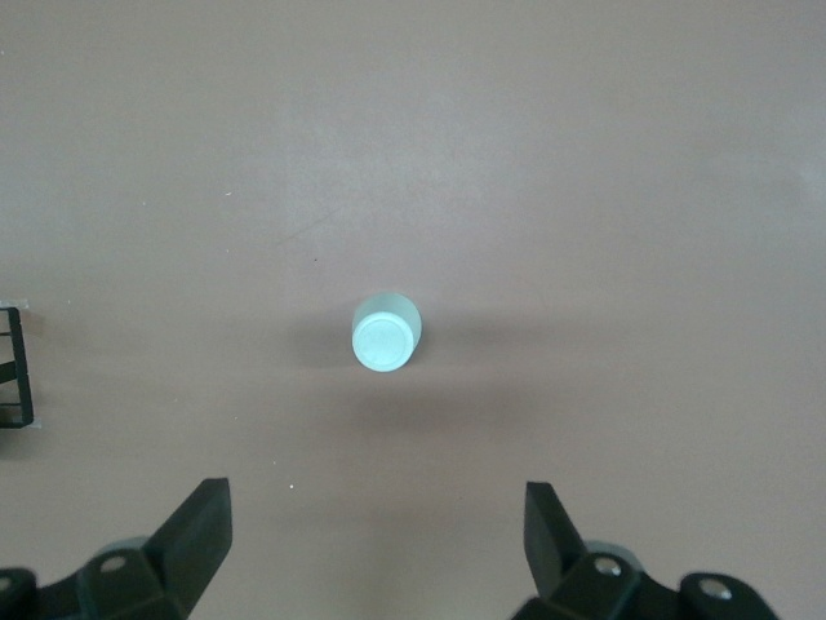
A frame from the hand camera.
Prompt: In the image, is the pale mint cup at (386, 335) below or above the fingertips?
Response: Above.

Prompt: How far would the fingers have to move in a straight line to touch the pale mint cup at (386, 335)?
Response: 11.5in.

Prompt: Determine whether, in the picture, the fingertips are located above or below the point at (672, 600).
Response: Above.

